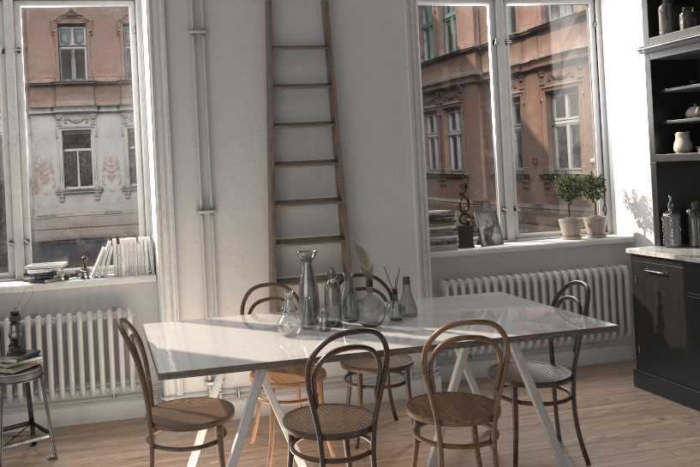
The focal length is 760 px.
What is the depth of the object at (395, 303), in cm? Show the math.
Endpoints: (396, 274), (398, 320)
True span ≈ 24.3 cm
Span in the image = √((398 − 396)² + (320 − 274)²) = 46 px
Depth = focal length × true span / span in the image = 760 × 24.3 / 46 = 401.5 cm
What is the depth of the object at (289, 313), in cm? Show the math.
Endpoints: (284, 292), (295, 334)
True span ≈ 21.9 cm
Span in the image = √((295 − 284)² + (334 − 292)²) = 43 px
Depth = focal length × true span / span in the image = 760 × 21.9 / 43 = 387.1 cm
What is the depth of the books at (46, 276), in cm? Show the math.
Endpoints: (23, 277), (63, 274)
True span ≈ 26.6 cm
Span in the image = √((63 − 23)² + (277 − 274)²) = 40 px
Depth = focal length × true span / span in the image = 760 × 26.6 / 40 = 505.4 cm
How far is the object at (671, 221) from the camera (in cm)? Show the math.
Endpoints: (669, 195), (672, 247)
True span ≈ 35.1 cm
Span in the image = √((672 − 669)² + (247 − 195)²) = 52 px
Depth = focal length × true span / span in the image = 760 × 35.1 / 52 = 513.0 cm
